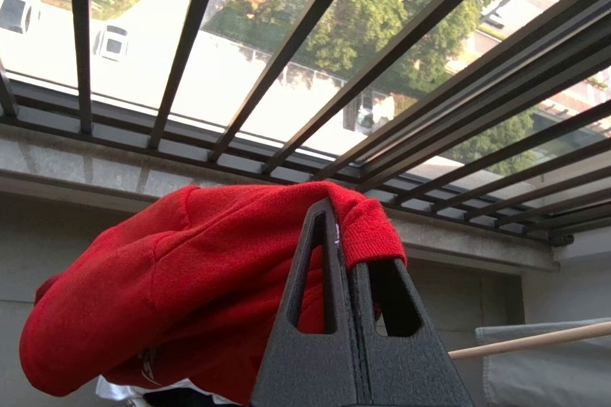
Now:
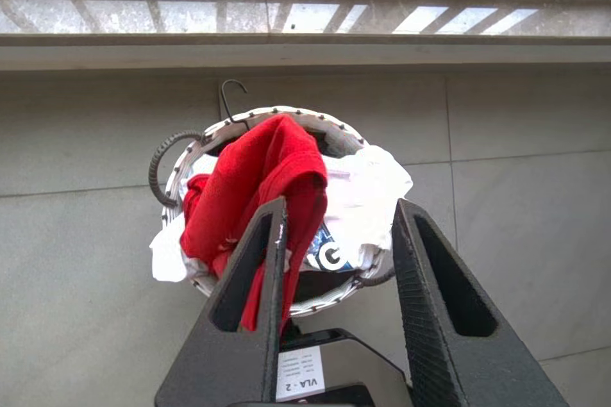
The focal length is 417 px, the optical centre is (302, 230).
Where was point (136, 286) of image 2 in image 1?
[49, 404]
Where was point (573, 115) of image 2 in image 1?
[446, 300]
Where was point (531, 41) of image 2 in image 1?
[415, 247]
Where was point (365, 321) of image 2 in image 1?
out of view
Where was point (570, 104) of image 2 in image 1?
[444, 292]
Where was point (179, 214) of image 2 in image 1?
hidden
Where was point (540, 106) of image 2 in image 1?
[422, 290]
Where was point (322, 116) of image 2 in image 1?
hidden
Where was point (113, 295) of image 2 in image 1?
out of view
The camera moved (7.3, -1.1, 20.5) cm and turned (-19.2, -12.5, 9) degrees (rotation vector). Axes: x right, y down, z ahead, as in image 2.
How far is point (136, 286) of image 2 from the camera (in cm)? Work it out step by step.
Same point in image 1: (49, 404)
Lens distortion: small
With the camera's turn undone = (49, 404) rotated by (19.2, 12.5, -9) degrees = (190, 271)
Shift in x = 190 - 136 = 54 px
Pixels from centre = 190 - 302 = -112 px
Depth = (focal length × move right - pixels from centre × move ahead) / shift = (417 × 7.3 - (-112) × 20.5) / 54 = (3044.1 - (-2296)) / 54 = 5340.1 / 54 = 98.9 cm
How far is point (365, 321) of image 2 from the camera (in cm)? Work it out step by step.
Same point in image 1: out of view, so can't triangulate
Depth ≈ 115.4 cm
